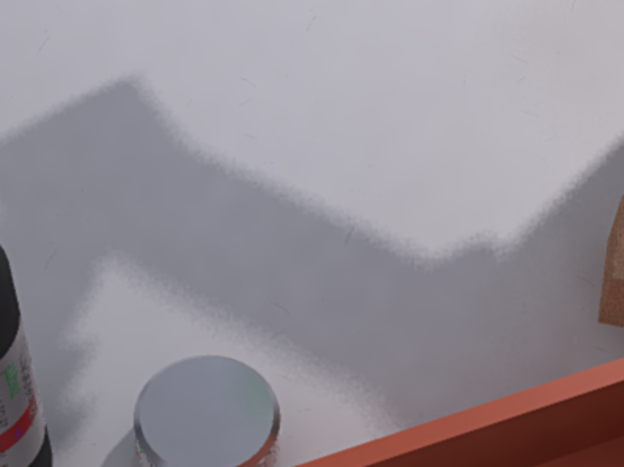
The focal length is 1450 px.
Question: Which one is farther, camera-wise: the surface at (536, 13) or the surface at (13, 346)?
Answer: The surface at (536, 13)

Question: Depth-wise, which is further back, the surface at (565, 409) or the surface at (209, 33)?
Answer: The surface at (209, 33)

Question: Give an estimate of the distance between the surface at (13, 346) and the surface at (209, 33). Use cm.
Answer: 40.8 centimetres

Question: Give the 3D distance separating the surface at (565, 409) and the surface at (547, 368). Use cm.
Answer: 9.2 centimetres

